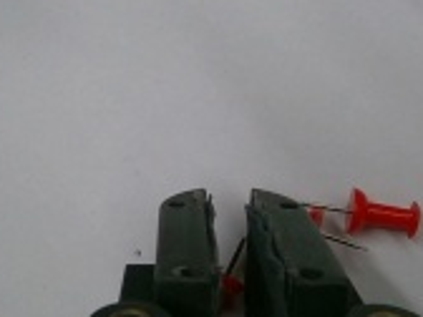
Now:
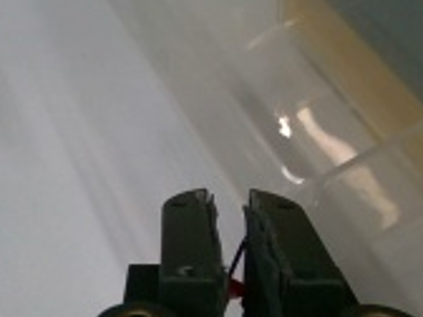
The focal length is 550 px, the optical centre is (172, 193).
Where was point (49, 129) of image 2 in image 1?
out of view
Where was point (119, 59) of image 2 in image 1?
out of view
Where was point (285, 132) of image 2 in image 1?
out of view
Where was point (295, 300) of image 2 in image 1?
on the gripper
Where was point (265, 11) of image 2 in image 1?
out of view
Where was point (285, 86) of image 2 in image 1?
out of view
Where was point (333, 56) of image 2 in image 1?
out of view
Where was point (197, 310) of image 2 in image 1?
on the gripper
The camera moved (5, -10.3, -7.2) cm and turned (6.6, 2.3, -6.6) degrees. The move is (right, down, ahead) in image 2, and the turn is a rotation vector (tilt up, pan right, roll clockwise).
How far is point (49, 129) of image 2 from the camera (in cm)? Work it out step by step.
Match in image 1: out of view, so can't triangulate
Estimated depth ≈ 28.0 cm
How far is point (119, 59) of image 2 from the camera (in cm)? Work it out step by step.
Match in image 1: out of view, so can't triangulate
Estimated depth ≈ 29.8 cm
